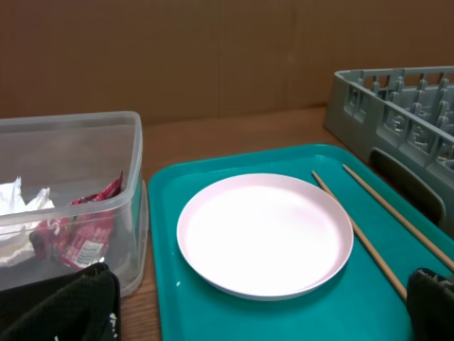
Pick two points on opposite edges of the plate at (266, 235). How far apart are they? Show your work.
Actual size ≈ 18.4 cm
Edges: (177, 236), (353, 236)
Apparent size = 353 - 177 = 176 px
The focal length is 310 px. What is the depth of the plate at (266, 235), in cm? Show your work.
Distance = focal length * actual size / apparent size = 310 * 18.4 / 176 = 32.4 cm
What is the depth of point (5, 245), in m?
0.218
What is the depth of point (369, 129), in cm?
48.0
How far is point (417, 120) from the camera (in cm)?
39.1
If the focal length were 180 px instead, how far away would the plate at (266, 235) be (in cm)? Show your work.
Distance = focal length * actual size / apparent size = 180 * 18.4 / 176 = 18.8 cm
